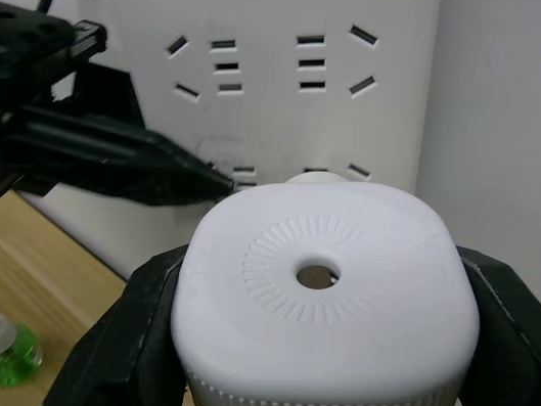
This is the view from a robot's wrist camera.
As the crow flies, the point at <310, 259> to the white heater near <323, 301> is 1.0 centimetres.
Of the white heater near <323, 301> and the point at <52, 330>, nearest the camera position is the white heater near <323, 301>.
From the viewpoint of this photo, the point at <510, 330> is 6.3 centimetres away.
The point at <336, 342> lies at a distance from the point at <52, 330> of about 37.7 centimetres.
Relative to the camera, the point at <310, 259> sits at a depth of 7.8 centimetres.
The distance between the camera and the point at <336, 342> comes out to 6.5 centimetres.
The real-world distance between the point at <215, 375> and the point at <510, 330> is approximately 4.8 centimetres.
